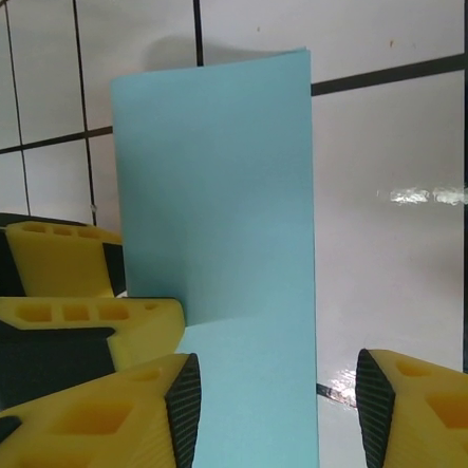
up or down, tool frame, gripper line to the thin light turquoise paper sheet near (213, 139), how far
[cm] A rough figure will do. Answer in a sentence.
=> That's 3 centimeters up, gripper frame.
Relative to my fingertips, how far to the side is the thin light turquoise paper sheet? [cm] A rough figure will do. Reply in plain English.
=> 2 centimeters to the left to line up with the thin light turquoise paper sheet.
